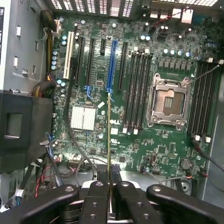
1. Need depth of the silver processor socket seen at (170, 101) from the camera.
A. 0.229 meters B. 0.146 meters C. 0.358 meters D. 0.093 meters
C
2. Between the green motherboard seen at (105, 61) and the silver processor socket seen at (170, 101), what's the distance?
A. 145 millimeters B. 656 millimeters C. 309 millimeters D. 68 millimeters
A
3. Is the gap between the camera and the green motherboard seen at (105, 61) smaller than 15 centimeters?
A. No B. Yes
A
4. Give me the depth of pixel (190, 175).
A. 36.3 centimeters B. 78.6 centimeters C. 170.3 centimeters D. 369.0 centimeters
A
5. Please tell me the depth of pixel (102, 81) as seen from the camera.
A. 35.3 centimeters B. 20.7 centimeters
A
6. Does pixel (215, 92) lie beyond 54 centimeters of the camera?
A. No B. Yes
A
